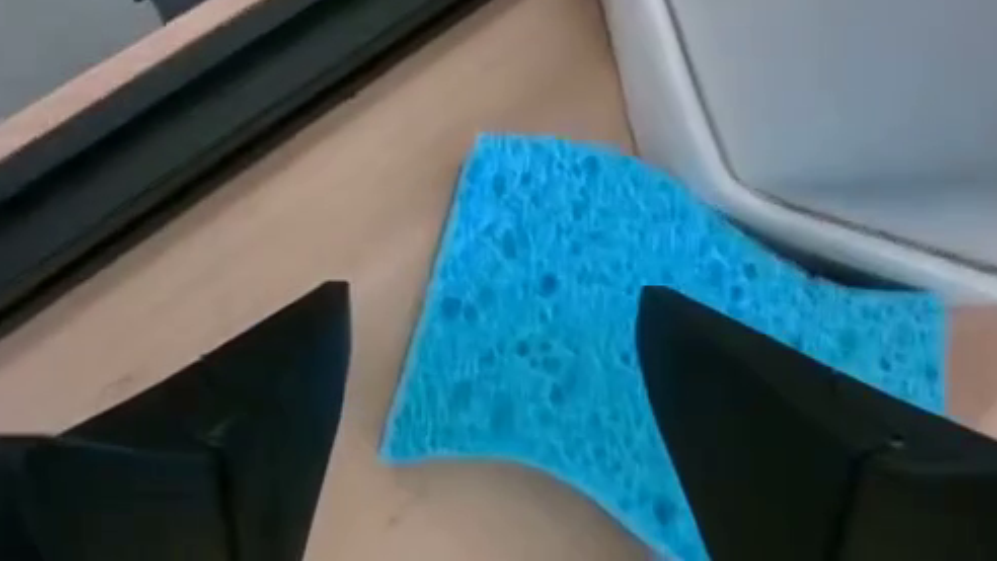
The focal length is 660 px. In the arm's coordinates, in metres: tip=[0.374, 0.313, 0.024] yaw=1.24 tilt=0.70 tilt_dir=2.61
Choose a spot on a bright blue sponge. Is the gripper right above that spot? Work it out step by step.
Bright blue sponge: at (576, 227)
Spot straight below the gripper: (466, 335)
Offset right in the image ≈ 0.023 m
Offset up in the image ≈ 0.022 m
Image right, in the arm's axes = (cos(yaw), sin(yaw)) = (cos(1.24), sin(1.24)) = (0.325, 0.946)
Image up, in the arm's axes = (-sin(yaw), cos(yaw)) = (-0.946, 0.325)
Move = offset right · image right + offset up · image up = 0.023 · (0.325, 0.946) + 0.022 · (-0.946, 0.325) = (-0.013, 0.029) m
New position = tip + move = (0.374, 0.313) + (-0.013, 0.029) = (0.361, 0.342) m
Length of the move = √((-0.013)² + 0.029²) = 0.032 m
Lined up (within 0.02 m)? 0.032 ≥ 0.02, so no
